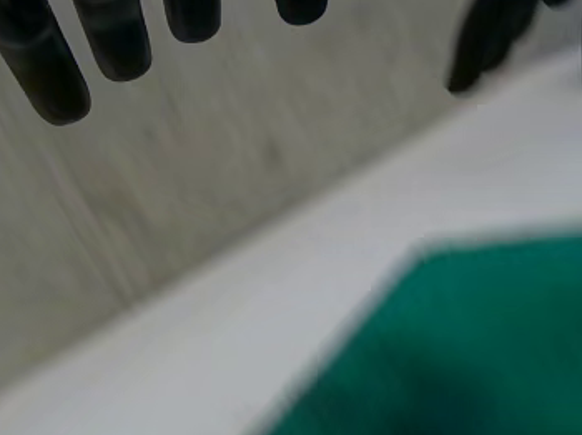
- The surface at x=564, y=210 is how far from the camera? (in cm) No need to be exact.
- 38 cm
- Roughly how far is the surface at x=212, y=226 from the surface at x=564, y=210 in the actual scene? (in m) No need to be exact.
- 0.41 m
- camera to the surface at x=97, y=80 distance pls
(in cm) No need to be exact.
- 66 cm
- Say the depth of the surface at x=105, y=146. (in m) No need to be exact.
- 0.66 m
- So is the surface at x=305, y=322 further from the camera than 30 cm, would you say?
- yes
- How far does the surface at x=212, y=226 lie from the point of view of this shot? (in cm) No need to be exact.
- 71 cm
